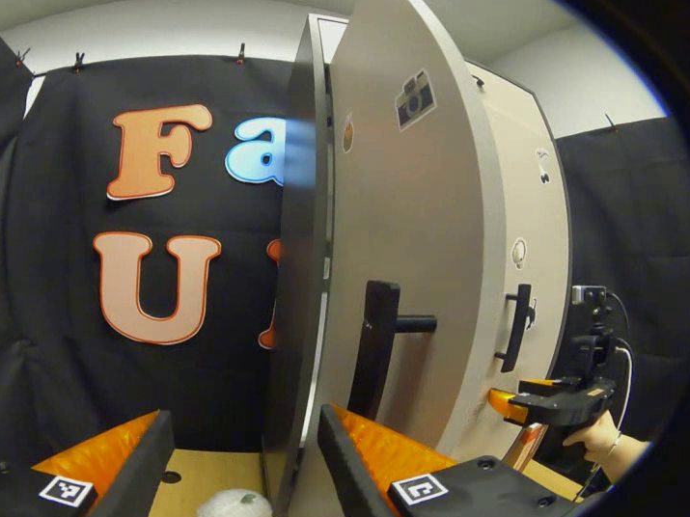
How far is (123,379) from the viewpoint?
54.6 cm

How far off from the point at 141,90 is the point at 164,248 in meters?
0.556

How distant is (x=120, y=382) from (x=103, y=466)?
71.4cm

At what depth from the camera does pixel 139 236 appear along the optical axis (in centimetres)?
57.8

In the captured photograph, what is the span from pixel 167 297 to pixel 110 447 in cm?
62.5

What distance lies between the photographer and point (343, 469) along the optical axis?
90 mm

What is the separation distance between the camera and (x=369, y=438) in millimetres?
109

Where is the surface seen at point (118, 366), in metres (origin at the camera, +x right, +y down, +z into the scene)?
(-0.519, 0.298, 0.543)

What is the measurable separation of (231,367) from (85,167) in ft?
2.265

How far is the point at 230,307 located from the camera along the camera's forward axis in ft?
2.188

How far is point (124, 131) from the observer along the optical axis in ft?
1.902

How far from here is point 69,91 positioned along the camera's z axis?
499 mm

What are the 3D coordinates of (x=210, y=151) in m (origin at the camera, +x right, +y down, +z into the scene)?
(-0.314, -0.310, 0.675)

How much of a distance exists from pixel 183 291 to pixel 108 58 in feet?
3.143

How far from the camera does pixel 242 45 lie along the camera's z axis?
0.786 m

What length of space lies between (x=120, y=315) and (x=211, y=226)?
32.9 centimetres

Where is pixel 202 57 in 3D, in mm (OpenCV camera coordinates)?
(-379, -751, 716)

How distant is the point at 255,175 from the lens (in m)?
0.715
